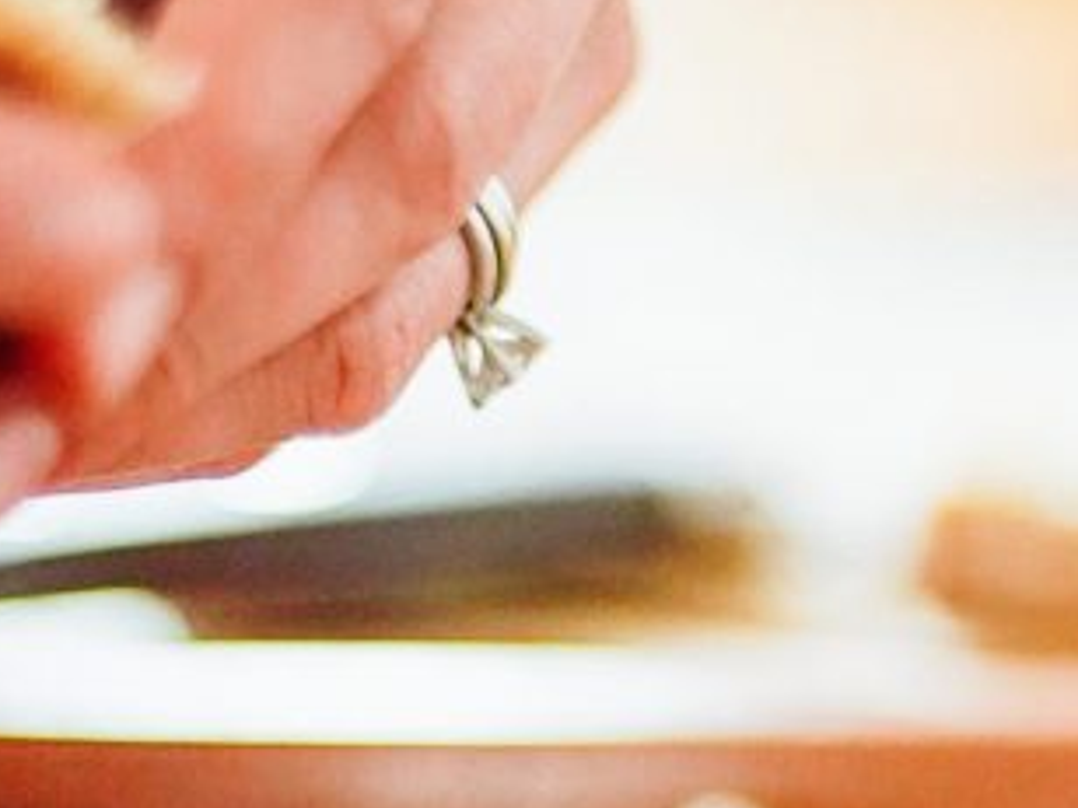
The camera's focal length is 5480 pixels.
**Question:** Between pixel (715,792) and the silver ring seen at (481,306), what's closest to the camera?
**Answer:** silver ring seen at (481,306)

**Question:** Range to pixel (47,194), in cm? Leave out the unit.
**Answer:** 38.3

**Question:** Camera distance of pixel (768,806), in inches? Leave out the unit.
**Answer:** 22.9

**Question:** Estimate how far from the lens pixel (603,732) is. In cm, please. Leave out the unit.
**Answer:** 58.5

